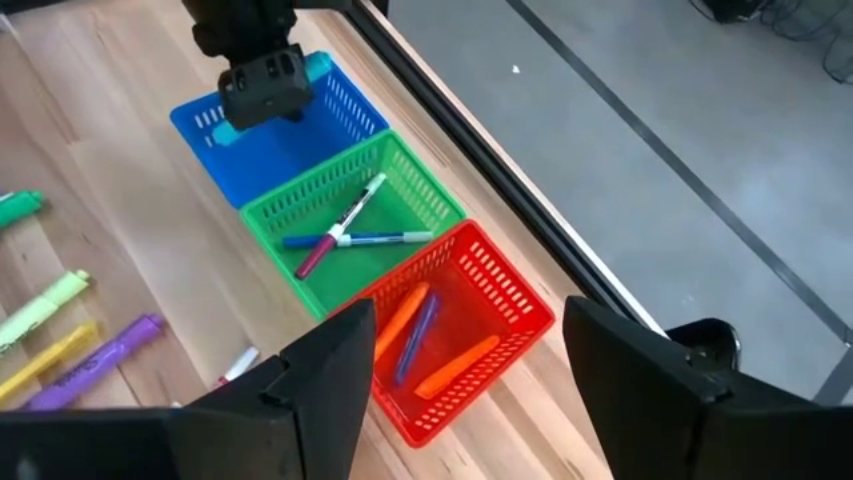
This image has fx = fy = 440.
**In the direction the fingers point, how far is the green basket seen at [395, 208] ahead of the jaws?
(A) 547mm
(B) 177mm
(C) 311mm
(D) 961mm**
(C) 311mm

**In the direction the fingers point, how far is the red basket seen at [459, 332] ahead of the jaws?
(A) 377mm
(B) 599mm
(C) 149mm
(D) 237mm**
(D) 237mm

**From the hand camera, give the red basket seen at [459, 332]'s vertical offset from the gripper centerline.
(A) 155mm up
(B) 155mm down**
(B) 155mm down

**From the jaws, how far left or right is the green basket seen at [395, 208]?
(A) 49mm left
(B) 49mm right**
(A) 49mm left

